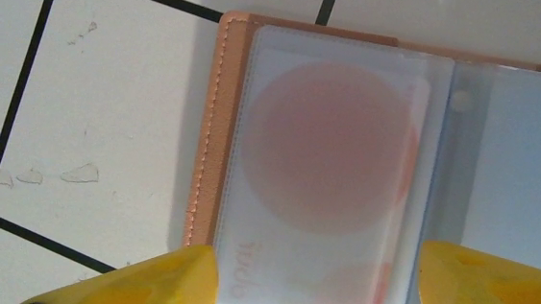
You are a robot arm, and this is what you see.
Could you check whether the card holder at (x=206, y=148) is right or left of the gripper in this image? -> left
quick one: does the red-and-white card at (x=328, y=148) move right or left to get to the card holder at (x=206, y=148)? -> left
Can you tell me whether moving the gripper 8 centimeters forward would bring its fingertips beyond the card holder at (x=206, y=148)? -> Yep.
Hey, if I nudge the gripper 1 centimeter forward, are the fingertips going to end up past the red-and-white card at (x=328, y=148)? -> Nope.
